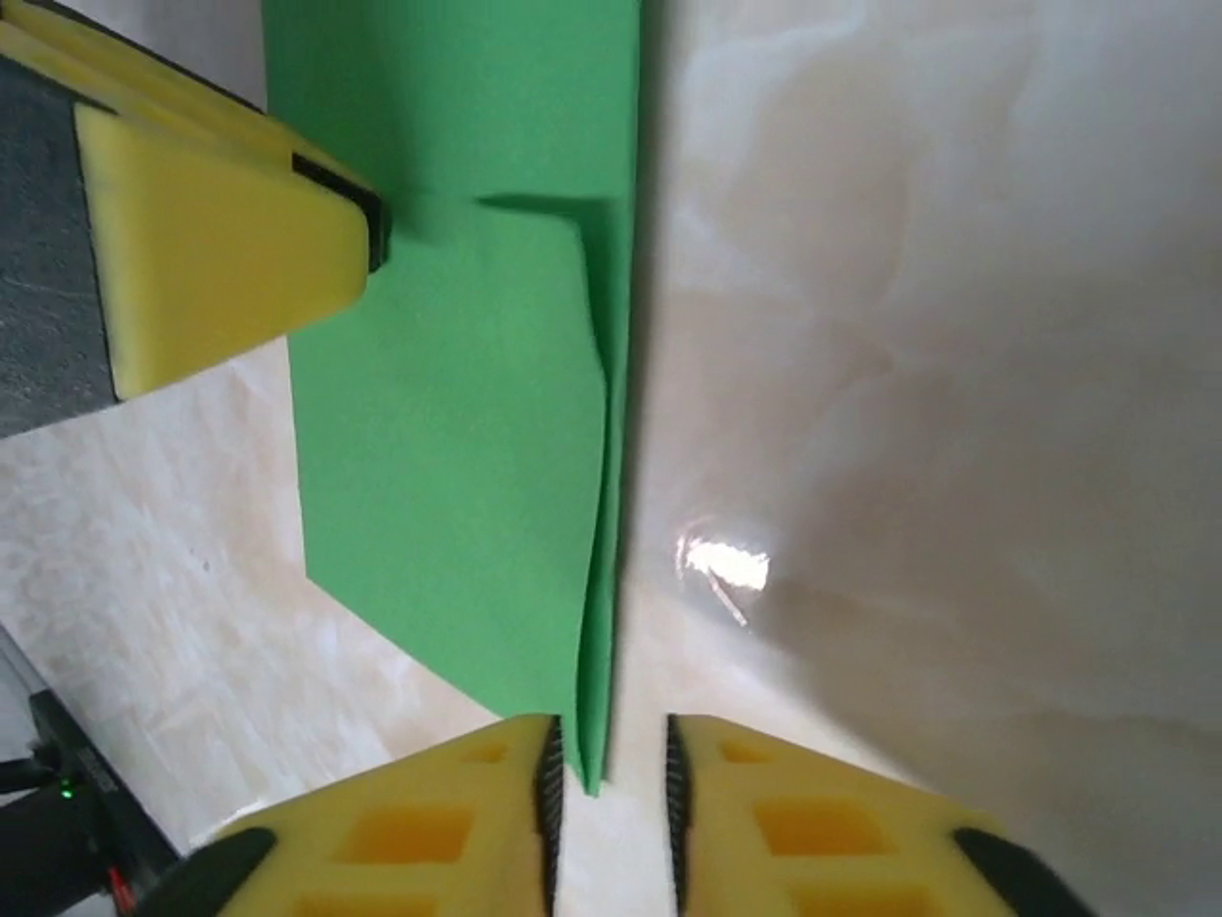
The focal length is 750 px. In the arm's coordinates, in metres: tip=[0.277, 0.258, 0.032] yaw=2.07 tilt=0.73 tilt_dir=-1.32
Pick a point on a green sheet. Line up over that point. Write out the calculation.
Green sheet: at (461, 402)
Where the gripper would land: (714, 677)
Gap right in the picture ≈ -0.052 m
Gap up in the picture ≈ 0.034 m
Picture right, in the arm's axes = (cos(yaw), sin(yaw)) = (cos(2.07), sin(2.07)) = (-0.479, 0.878)
Picture up, in the arm's axes = (-sin(yaw), cos(yaw)) = (-0.878, -0.479)
Move = gap right × picture right + gap up × picture up = -0.052 × (-0.479, 0.878) + 0.034 × (-0.878, -0.479) = (-0.005, -0.062) m
New position = tip + move = (0.277, 0.258) + (-0.005, -0.062) = (0.272, 0.196) m
Length of the move = √((-0.005)² + (-0.062)²) = 0.062 m
Lined up before moving (within 0.02 m)? 0.062 ≥ 0.02, so no
